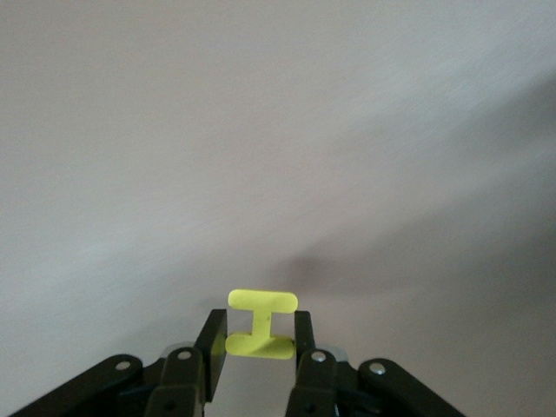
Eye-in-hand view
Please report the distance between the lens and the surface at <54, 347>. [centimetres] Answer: 21.7 centimetres
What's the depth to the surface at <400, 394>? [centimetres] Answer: 9.6 centimetres
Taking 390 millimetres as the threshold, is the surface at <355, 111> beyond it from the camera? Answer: no
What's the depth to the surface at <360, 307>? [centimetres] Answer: 20.1 centimetres
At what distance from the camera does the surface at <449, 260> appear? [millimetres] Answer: 196 millimetres
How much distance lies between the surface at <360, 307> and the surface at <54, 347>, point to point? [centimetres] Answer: 19.8 centimetres
